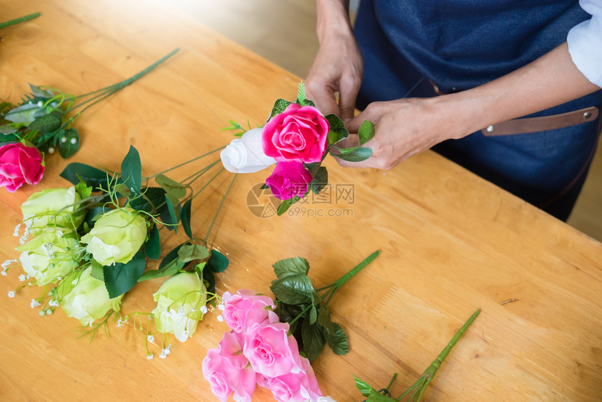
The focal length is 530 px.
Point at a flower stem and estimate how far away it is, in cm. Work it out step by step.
Location: (219, 209)
Edges: (203, 244), (235, 174)
Apparent size = √((235 − 203)² + (244 − 174)²) = 77 px
True size ≈ 9.5 cm
Distance from the camera = focal length × true size / apparent size = 530 × 9.5 / 77 = 65.4 cm
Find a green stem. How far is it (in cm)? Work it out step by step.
Location: (185, 162)
Edges: (145, 179), (225, 146)
Apparent size = √((225 − 145)² + (179 − 146)²) = 87 px
True size ≈ 11.8 cm
Distance from the camera = focal length × true size / apparent size = 530 × 11.8 / 87 = 71.9 cm
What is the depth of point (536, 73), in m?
0.633
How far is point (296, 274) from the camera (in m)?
0.593
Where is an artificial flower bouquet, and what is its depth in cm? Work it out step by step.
Location: (115, 245)
Edges: (23, 222), (222, 270)
Apparent size = √((222 − 23)² + (270 − 222)²) = 205 px
True size ≈ 23.4 cm
Distance from the camera = focal length × true size / apparent size = 530 × 23.4 / 205 = 60.5 cm
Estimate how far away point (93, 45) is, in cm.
80.5
